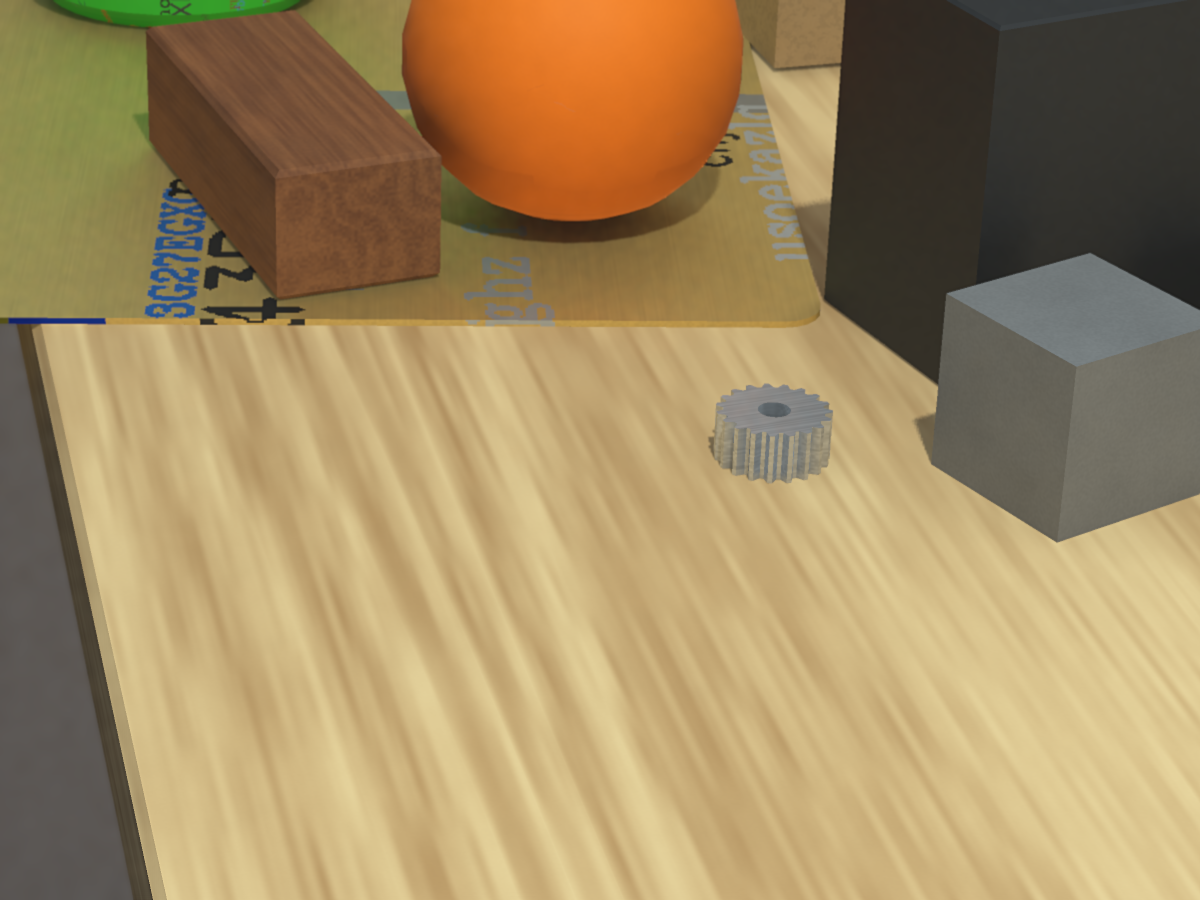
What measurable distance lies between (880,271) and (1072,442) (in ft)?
0.317

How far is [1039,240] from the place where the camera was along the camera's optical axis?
0.709 m

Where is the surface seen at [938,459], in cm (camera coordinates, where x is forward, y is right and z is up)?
(69.2, 7.1, -0.2)

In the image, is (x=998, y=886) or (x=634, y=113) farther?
(x=634, y=113)

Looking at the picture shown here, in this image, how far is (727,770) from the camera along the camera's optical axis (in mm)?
588

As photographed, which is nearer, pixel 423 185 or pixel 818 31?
pixel 423 185

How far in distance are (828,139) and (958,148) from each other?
0.504ft

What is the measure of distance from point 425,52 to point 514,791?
9.57 inches

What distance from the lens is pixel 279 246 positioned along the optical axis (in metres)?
0.745

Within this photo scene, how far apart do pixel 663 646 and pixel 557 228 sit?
0.629 ft

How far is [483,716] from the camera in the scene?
0.602 meters

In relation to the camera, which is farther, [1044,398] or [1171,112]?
[1171,112]

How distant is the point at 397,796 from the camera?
578 mm

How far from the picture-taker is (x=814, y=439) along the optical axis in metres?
0.686

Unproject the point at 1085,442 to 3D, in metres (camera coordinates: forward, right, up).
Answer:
(0.659, 0.097, 0.001)

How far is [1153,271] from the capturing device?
729 mm

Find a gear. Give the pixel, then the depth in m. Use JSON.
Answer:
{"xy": [772, 433], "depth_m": 0.681}

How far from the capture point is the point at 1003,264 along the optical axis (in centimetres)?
70.7
